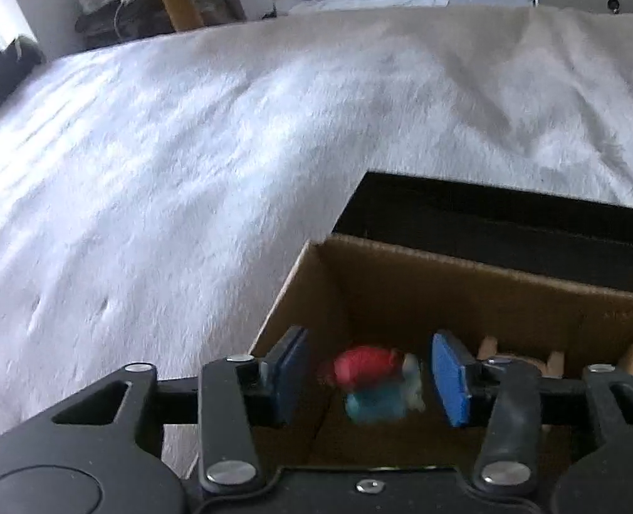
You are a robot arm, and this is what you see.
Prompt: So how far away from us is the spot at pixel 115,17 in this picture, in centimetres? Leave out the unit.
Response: 128.5

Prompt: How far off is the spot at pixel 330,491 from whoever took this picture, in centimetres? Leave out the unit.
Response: 5.7

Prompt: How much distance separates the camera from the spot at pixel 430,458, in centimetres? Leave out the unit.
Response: 21.9

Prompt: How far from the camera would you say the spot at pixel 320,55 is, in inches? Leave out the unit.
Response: 21.8

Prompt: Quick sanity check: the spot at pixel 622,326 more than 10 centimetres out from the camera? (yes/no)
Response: Yes

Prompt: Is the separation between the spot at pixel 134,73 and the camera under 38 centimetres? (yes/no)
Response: No

